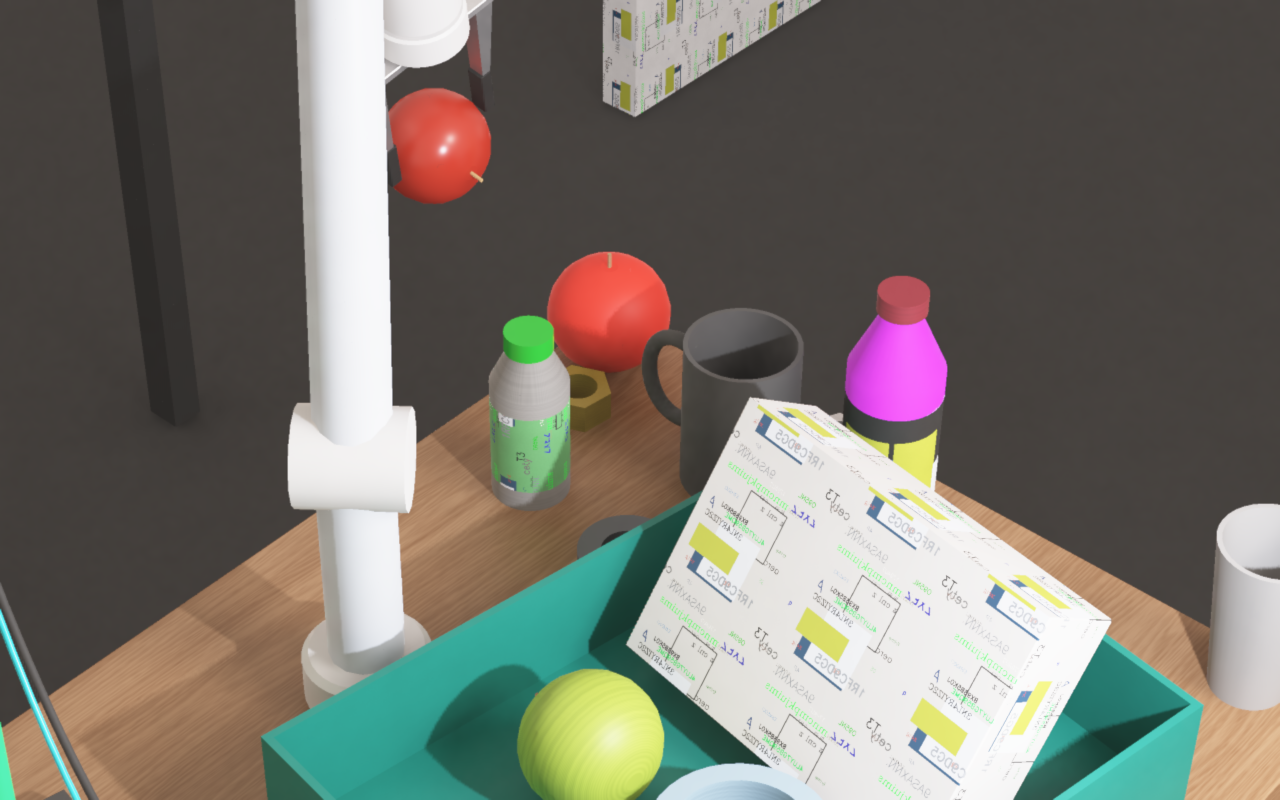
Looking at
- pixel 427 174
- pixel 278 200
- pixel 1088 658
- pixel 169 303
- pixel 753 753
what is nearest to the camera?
pixel 1088 658

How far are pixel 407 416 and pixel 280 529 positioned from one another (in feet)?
4.79

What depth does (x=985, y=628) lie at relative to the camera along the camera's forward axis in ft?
4.56

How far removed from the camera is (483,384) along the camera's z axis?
10.019 ft

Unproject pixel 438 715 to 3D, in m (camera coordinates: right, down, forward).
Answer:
(-0.112, 0.175, 1.516)

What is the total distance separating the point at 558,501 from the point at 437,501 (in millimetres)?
75

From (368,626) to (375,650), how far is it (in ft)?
0.06

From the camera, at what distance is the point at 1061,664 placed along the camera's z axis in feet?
4.60

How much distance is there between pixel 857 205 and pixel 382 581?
1920mm

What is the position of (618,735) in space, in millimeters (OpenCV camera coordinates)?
(-11, 177, 1438)

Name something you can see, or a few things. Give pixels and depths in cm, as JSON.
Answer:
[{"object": "nut", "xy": [588, 398], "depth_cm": 173.4}, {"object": "mug", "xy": [715, 395], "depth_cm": 162.9}]

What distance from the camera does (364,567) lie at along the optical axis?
1.47 metres

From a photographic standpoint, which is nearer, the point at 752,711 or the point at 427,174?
the point at 752,711

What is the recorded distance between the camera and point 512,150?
3412mm

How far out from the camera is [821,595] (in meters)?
1.46

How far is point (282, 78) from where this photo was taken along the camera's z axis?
3.53 meters

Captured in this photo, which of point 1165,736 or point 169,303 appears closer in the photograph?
point 1165,736

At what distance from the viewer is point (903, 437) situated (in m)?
1.59
